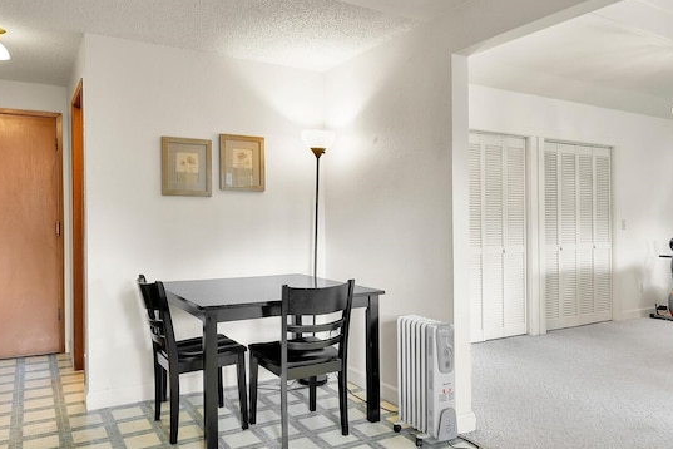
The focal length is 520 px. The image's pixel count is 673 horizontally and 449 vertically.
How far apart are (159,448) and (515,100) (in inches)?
170

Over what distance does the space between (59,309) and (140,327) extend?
1620 millimetres

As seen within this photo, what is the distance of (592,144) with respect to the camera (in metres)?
5.78

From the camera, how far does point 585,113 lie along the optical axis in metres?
5.65

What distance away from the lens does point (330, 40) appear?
137 inches

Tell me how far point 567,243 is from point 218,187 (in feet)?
12.4

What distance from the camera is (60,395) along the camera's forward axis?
136 inches

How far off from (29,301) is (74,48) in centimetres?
225

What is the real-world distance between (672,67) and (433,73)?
2.97 metres

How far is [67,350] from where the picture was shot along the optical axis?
4.55 meters

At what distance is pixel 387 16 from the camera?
10.1 ft

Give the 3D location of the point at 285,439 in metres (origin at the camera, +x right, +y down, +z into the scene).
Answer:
(-0.26, 1.08, 2.60)

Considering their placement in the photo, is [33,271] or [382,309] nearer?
[382,309]

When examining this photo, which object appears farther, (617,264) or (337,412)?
(617,264)

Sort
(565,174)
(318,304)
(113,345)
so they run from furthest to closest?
1. (565,174)
2. (113,345)
3. (318,304)

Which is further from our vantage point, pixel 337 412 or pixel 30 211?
pixel 30 211

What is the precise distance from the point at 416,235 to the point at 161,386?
177 centimetres

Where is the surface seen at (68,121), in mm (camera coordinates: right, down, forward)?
(-2357, -908, 4551)

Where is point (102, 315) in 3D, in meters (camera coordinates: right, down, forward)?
(-1.50, 0.58, 3.30)

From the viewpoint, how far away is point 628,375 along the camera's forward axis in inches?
153

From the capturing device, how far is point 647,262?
6.30 metres

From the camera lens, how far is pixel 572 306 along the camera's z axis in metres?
5.61

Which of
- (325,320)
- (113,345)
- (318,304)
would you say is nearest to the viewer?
(318,304)
